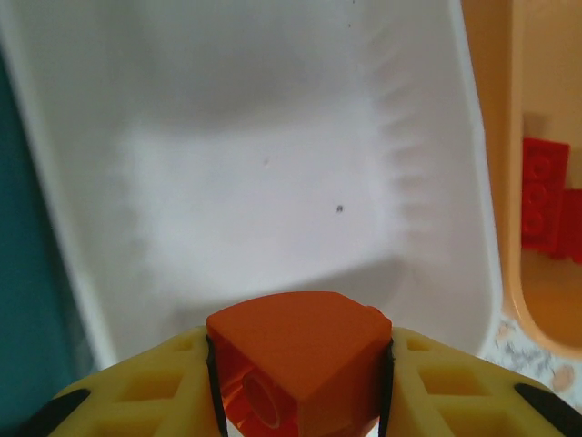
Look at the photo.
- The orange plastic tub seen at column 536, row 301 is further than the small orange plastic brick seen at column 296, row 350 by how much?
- 13.3cm
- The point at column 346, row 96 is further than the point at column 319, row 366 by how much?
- 12.6cm
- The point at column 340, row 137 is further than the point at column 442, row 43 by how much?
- 5.0cm
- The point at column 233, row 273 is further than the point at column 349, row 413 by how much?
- 11.6cm
